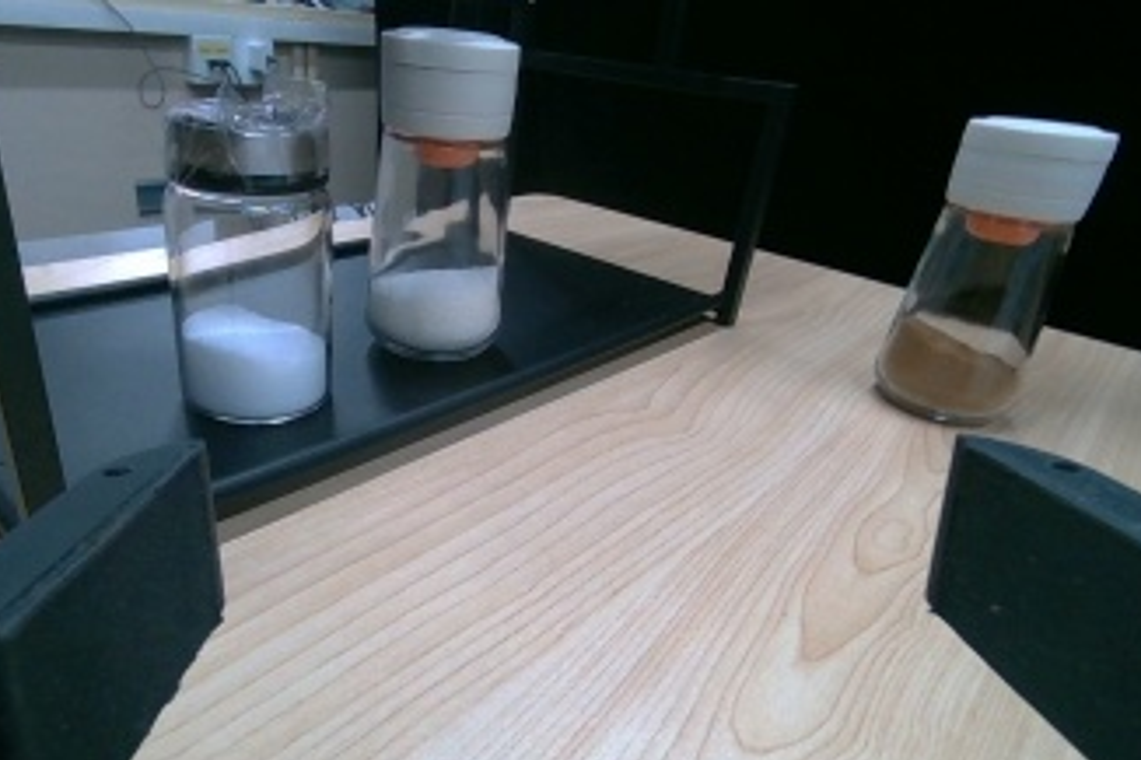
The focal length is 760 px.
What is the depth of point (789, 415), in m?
0.386
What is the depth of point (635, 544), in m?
0.275
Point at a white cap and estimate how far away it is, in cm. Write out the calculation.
Location: (1034, 169)
Opposite edges: (1022, 214), (1042, 122)
Apparent size = √((1042 - 1022)² + (214 - 122)²) = 94 px
Actual size ≈ 3.8 cm
Depth = focal length × actual size / apparent size = 760 × 3.8 / 94 = 30.7 cm
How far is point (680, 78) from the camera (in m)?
0.466
